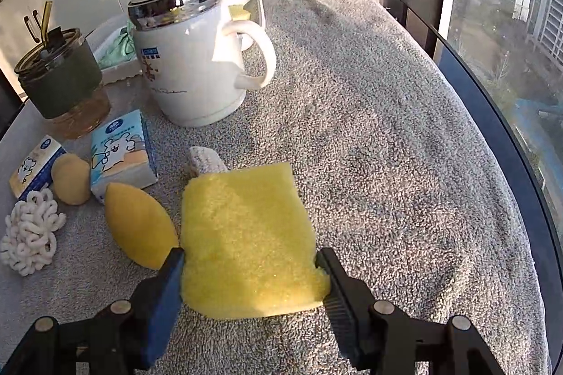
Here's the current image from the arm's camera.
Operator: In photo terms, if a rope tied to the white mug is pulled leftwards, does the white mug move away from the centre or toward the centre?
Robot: away from the centre
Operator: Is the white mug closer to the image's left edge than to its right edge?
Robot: yes
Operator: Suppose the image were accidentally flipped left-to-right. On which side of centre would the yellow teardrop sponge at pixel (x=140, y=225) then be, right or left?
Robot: right
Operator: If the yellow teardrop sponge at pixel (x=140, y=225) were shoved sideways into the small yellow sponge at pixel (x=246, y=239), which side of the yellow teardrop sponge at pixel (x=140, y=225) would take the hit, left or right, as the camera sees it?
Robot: right
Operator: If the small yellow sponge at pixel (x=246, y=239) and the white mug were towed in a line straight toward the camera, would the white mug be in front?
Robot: no
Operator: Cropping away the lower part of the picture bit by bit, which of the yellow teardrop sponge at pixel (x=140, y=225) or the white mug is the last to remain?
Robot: the white mug
